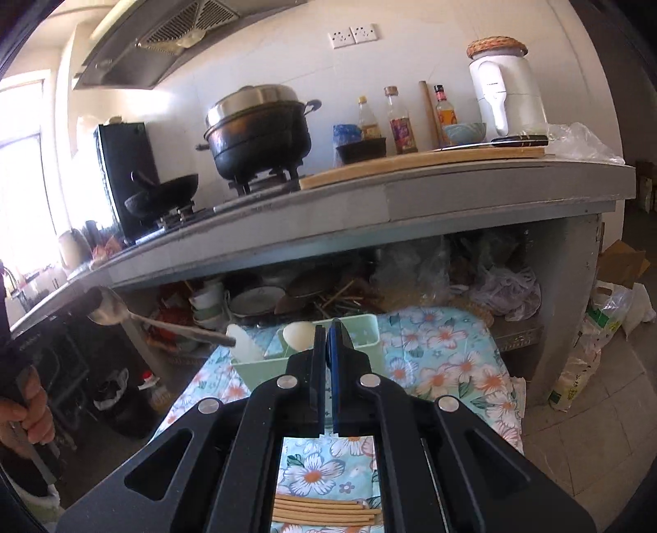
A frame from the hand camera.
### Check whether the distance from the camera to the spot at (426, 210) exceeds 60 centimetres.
Nope.

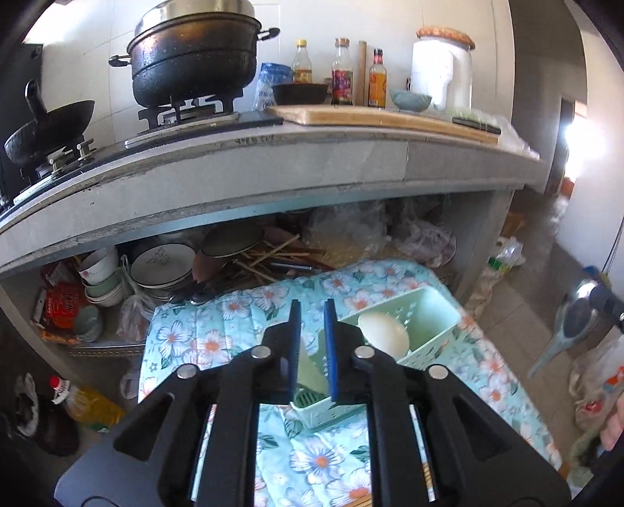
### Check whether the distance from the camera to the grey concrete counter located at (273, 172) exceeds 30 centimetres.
Nope.

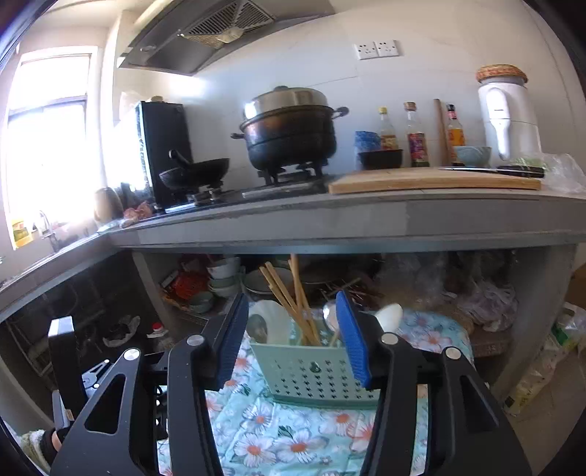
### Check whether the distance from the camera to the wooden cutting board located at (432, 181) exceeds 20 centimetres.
Yep.

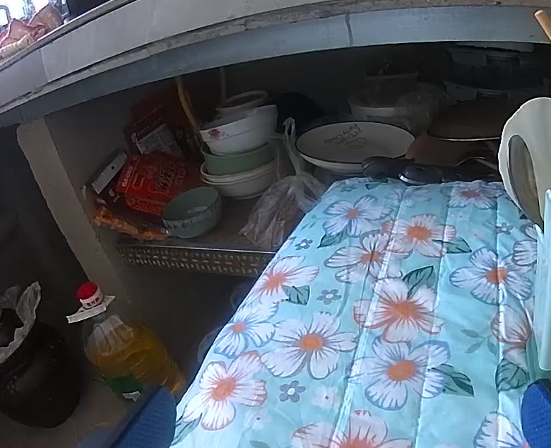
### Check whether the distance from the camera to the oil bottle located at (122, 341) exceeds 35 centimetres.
Yep.

